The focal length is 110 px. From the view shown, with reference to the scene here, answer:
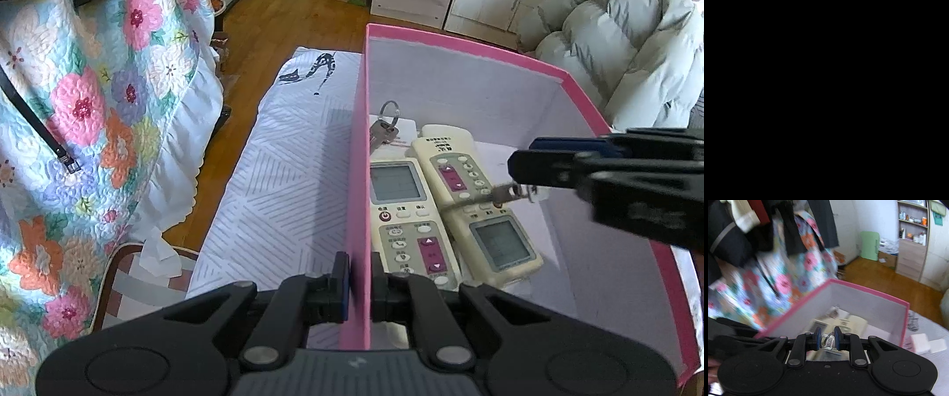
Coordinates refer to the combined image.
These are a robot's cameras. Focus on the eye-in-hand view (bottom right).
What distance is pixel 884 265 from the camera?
179.7cm

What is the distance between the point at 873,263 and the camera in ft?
6.32

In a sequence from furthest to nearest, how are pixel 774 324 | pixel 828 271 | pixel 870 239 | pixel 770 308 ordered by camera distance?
pixel 870 239 > pixel 828 271 > pixel 770 308 > pixel 774 324

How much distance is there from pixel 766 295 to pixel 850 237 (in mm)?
1764

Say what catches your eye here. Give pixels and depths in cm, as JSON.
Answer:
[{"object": "key", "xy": [828, 342], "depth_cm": 12.2}]

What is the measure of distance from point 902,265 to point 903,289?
1.514 ft

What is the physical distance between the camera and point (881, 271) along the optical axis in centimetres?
169.8

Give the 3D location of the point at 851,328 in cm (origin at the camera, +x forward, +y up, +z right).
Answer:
(24.8, -5.5, 5.5)

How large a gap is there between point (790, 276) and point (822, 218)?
50.2 cm

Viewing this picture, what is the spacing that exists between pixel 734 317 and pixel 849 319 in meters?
0.79

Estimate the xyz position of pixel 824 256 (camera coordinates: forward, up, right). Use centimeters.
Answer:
(101.0, 46.3, -2.3)

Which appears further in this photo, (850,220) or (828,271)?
(850,220)

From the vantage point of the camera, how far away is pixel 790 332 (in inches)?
9.05

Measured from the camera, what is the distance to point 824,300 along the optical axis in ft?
0.97

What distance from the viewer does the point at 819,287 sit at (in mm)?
264

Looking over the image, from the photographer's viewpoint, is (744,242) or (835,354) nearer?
(835,354)

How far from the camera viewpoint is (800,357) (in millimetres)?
61

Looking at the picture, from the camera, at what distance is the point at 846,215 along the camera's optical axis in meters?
1.43
